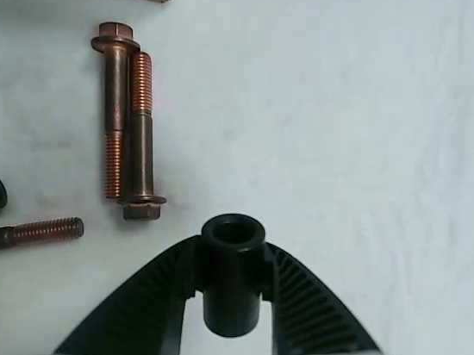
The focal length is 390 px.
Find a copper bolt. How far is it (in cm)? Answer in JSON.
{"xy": [115, 42], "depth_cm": 16.7}
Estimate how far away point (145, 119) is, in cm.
17.1
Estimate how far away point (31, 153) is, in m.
0.174
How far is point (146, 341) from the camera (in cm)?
8.5
